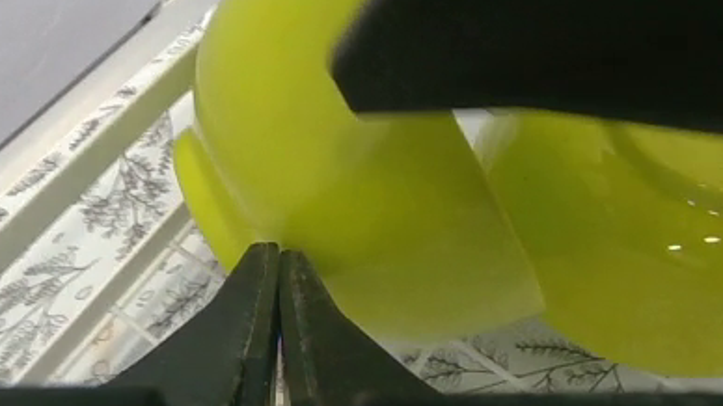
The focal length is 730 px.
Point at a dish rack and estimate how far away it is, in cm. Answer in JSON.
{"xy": [53, 280], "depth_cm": 27.6}
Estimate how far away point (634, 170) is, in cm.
18.4
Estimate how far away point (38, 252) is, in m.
0.283
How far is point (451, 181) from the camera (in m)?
0.135
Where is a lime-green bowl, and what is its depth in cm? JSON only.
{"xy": [384, 202], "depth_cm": 13.7}
